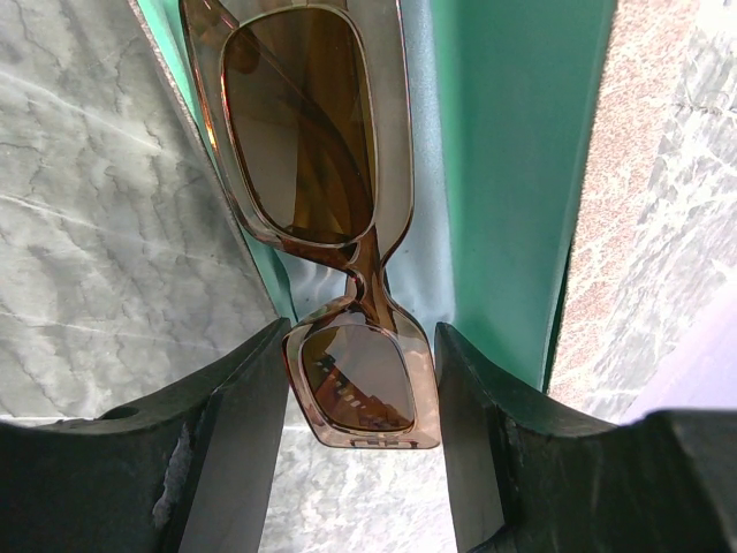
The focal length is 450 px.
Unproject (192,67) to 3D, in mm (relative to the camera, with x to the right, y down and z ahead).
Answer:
(-39, -43, 94)

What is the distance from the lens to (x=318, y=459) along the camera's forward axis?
249mm

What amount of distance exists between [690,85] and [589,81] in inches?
7.66

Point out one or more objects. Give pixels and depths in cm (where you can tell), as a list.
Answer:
- case (507, 173)
- sunglasses (305, 138): 10.0 cm

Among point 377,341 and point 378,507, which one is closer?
point 377,341

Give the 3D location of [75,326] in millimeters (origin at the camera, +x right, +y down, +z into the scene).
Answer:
(-93, 16, 138)

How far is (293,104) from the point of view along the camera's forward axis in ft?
0.318

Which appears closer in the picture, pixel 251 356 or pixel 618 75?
pixel 618 75

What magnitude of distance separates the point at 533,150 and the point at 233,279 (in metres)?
0.106

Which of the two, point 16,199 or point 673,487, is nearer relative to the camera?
point 673,487

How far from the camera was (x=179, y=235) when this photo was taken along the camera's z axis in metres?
0.138

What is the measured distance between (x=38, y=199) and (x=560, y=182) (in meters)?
0.125

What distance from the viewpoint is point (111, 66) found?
4.17 inches

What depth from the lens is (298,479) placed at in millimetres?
253

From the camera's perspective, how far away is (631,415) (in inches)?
20.13

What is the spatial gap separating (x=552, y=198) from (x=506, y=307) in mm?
54

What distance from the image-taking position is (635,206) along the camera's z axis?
3.44 inches

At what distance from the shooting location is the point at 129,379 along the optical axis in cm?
15.9
